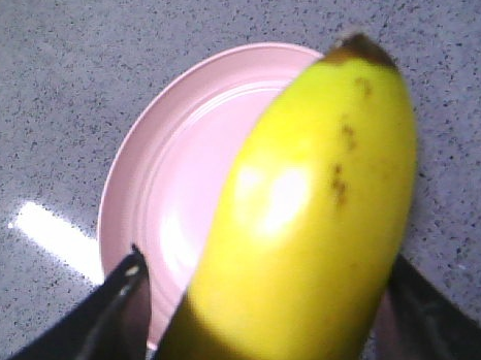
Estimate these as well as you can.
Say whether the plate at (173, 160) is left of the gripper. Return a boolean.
True
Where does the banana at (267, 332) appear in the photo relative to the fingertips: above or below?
Below
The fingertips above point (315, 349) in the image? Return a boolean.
True
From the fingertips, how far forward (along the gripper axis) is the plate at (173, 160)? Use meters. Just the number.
0.236
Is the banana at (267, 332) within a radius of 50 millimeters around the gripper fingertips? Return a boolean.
True
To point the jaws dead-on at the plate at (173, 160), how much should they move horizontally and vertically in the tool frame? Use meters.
left 0.056 and down 0.060
